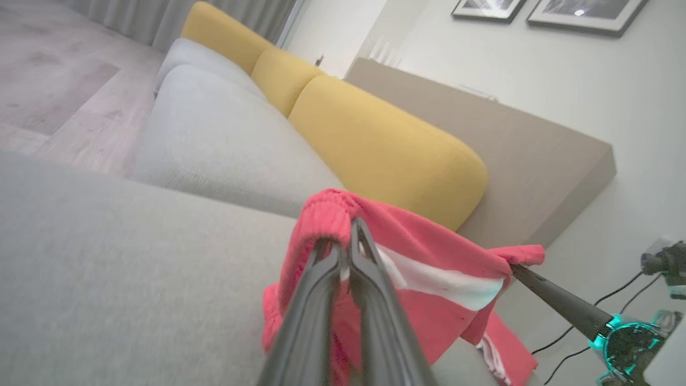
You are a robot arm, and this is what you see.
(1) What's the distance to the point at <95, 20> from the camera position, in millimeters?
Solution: 2313mm
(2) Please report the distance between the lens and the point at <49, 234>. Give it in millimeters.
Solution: 188mm
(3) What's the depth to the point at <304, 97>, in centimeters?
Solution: 148.9cm
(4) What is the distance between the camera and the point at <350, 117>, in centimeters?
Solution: 109.7cm
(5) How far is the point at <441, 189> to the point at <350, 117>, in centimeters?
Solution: 53.0cm
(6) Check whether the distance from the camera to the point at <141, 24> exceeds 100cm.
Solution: yes
